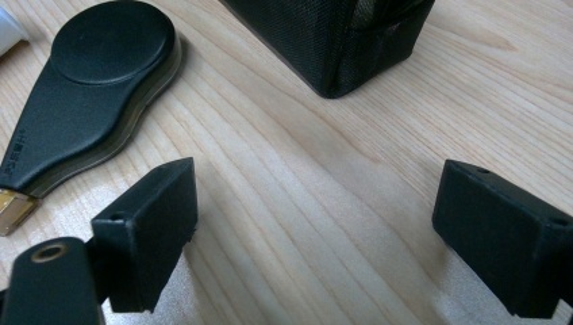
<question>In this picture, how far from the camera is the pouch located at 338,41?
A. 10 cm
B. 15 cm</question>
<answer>A.</answer>
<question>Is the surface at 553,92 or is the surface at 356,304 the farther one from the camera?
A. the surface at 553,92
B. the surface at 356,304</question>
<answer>A.</answer>
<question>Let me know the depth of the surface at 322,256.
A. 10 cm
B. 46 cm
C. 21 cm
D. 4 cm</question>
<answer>A.</answer>
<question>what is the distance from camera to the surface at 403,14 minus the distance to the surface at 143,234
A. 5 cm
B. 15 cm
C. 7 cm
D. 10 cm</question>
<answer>A.</answer>
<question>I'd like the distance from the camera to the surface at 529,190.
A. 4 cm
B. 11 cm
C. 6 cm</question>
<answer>B.</answer>
